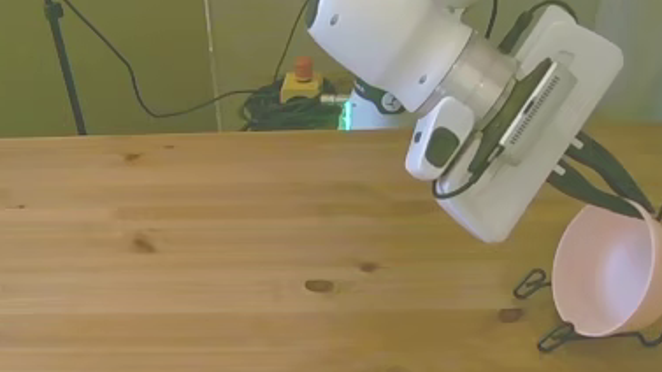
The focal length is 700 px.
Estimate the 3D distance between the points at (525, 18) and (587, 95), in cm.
8.3
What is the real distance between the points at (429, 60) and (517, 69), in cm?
8.3
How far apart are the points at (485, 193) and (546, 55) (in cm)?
12.7
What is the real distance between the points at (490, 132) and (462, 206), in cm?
6.6
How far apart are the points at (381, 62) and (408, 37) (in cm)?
2.8
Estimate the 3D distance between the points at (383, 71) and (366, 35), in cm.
3.3
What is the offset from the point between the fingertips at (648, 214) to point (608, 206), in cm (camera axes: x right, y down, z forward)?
-4.0, -0.8, -1.1
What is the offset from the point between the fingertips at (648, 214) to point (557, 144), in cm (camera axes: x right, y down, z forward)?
-8.7, -6.0, -2.0
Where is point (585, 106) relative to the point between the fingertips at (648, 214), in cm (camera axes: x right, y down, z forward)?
-6.4, -9.2, -2.1
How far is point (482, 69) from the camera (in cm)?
55.9
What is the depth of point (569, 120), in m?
0.584
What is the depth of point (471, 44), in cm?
56.4
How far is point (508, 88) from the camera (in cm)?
57.5
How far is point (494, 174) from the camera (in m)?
0.586
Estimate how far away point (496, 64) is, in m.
0.563
